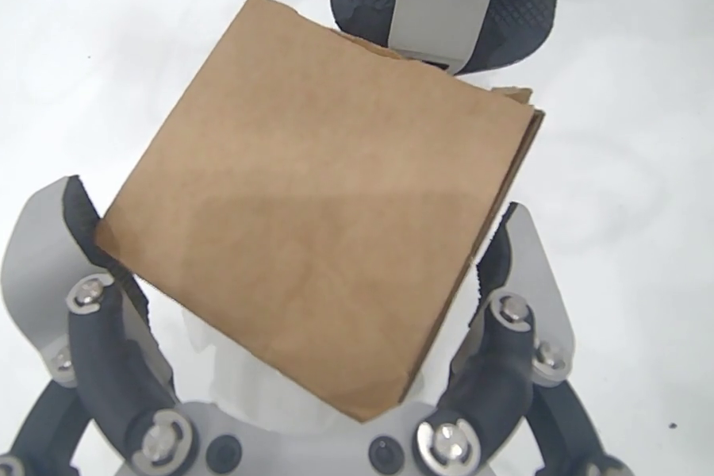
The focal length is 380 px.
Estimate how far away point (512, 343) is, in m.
0.075
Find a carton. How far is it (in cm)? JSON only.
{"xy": [318, 230], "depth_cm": 8.2}
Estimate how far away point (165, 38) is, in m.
0.207
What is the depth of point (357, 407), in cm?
7.5
